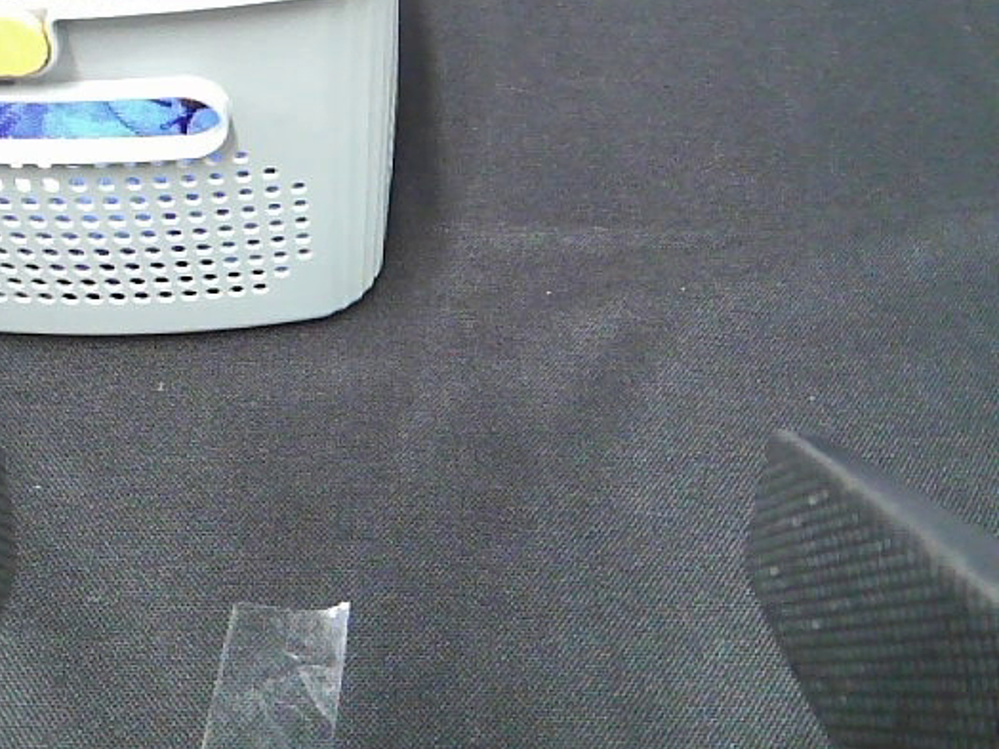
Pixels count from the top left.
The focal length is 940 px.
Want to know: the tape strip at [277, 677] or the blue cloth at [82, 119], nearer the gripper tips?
tape strip
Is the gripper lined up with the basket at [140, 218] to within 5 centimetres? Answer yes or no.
No.
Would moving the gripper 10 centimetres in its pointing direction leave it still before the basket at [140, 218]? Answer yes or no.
Yes.
